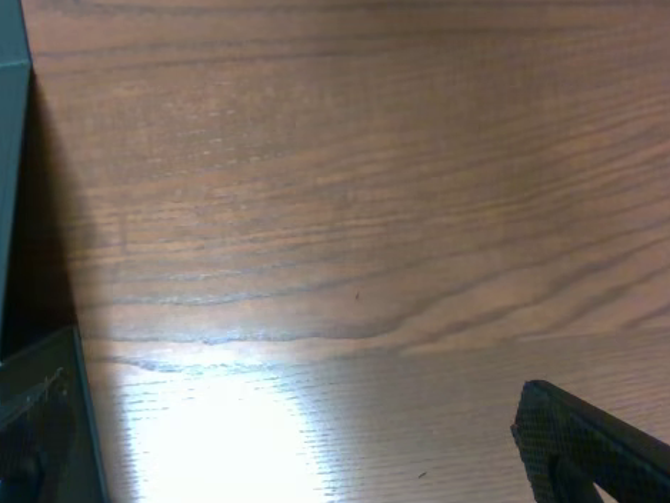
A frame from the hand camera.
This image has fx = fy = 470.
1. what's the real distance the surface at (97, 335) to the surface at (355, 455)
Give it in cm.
About 18.8 cm, straight-line.
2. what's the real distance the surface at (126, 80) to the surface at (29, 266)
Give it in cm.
About 13.4 cm, straight-line.
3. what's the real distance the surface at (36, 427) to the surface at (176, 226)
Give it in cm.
About 22.0 cm, straight-line.
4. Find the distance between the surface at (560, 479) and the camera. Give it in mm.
About 86 mm from the camera.
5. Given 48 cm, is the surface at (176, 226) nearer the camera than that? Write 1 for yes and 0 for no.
1
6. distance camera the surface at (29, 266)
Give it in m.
Roughly 0.280 m.
